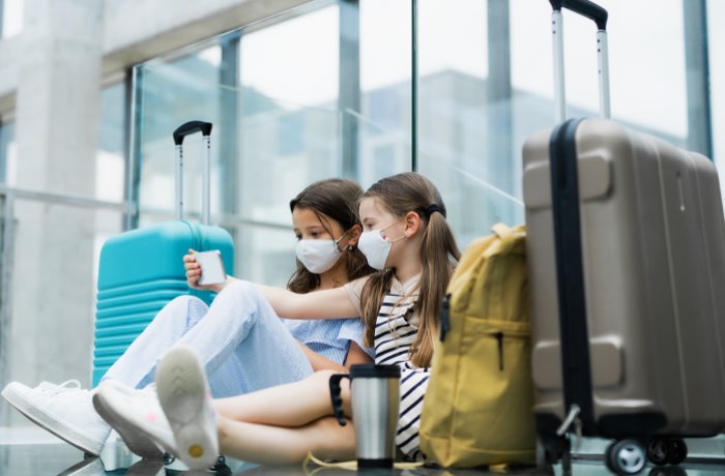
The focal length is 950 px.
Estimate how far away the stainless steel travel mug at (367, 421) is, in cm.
174.2
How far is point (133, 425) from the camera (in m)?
1.749
